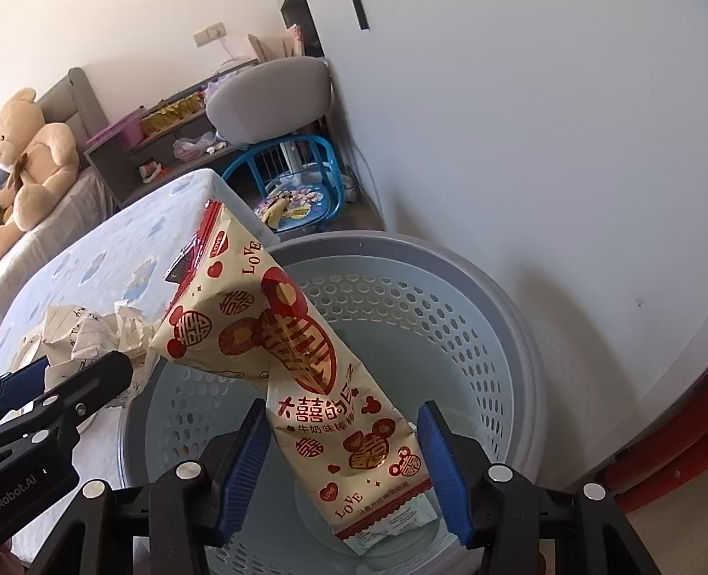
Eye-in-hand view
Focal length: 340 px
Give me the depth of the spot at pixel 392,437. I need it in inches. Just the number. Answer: 4.3
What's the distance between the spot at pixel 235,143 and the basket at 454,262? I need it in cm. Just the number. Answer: 92.5
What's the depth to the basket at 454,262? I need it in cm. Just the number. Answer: 21.3
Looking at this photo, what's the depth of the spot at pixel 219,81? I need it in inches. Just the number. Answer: 51.5
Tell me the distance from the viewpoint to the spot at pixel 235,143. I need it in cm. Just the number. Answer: 91.6
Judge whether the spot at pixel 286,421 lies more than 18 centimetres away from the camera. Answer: No.
